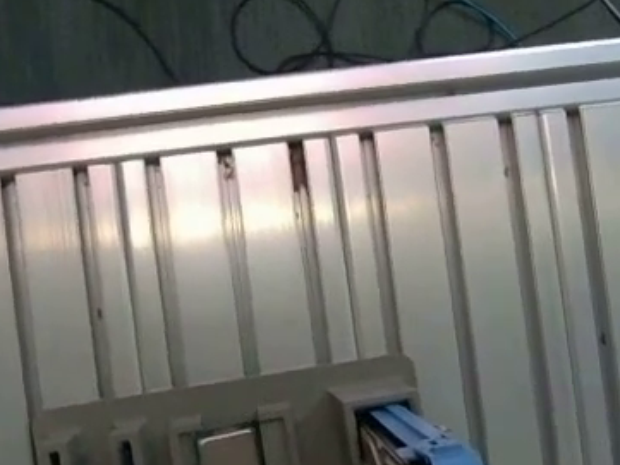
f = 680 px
- camera range to the processor chip at (230,460): 13.6 inches.
- the surface at (272,232) depth value: 14.9 inches.
- distance camera to the surface at (483,261): 15.3 inches.
- the surface at (576,321) distance from viewpoint: 15.4 inches.
- camera range to the surface at (492,162): 15.6 inches.
- the surface at (361,354) depth from viewpoint: 14.8 inches.
